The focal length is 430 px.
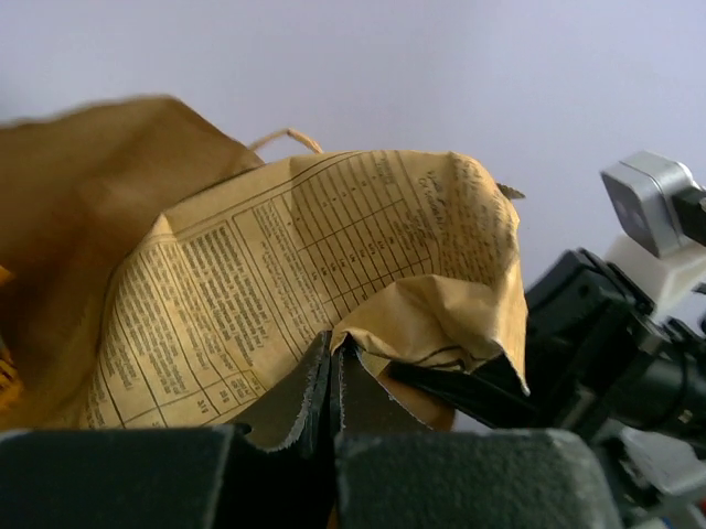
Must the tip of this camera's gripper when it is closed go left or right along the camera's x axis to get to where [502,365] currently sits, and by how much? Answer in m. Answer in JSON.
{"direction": "right", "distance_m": 0.086}

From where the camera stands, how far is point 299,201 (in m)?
0.152

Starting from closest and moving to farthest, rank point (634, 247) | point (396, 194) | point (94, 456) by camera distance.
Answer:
point (94, 456) → point (396, 194) → point (634, 247)

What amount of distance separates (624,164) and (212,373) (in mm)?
211

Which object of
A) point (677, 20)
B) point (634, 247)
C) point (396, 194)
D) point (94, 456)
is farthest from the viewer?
point (677, 20)

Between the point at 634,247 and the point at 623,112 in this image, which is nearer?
the point at 634,247

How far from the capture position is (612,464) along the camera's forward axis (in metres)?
0.439

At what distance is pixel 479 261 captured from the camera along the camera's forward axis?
135 millimetres

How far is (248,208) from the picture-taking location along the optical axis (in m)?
0.154

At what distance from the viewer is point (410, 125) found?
0.529m

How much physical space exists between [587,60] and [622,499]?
1.556 ft

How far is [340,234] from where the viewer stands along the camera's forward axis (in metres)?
0.153

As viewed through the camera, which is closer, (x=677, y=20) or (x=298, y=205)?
(x=298, y=205)

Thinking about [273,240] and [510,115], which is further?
[510,115]

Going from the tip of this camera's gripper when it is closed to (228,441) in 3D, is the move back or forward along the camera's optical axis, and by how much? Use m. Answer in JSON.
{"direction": "back", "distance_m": 0.113}

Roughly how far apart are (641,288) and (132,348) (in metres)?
0.225

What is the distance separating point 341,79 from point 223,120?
0.158m

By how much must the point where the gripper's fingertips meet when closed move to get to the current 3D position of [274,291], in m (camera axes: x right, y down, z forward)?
(-0.022, -0.016, 0.004)

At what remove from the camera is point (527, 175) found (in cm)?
54.3

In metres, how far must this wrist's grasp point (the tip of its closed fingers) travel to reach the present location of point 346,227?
0.039

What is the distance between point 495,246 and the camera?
13.0 centimetres

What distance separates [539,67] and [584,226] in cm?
20.9

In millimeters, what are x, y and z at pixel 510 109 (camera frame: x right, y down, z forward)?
(180, -191, 514)

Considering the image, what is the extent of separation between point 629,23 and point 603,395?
456 mm

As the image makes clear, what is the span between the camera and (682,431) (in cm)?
21.9

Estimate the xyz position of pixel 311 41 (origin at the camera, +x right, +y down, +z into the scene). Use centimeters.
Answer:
(-5.7, -26.6, 50.1)

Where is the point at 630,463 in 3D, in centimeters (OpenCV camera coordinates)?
(27.3, 19.7, 42.9)
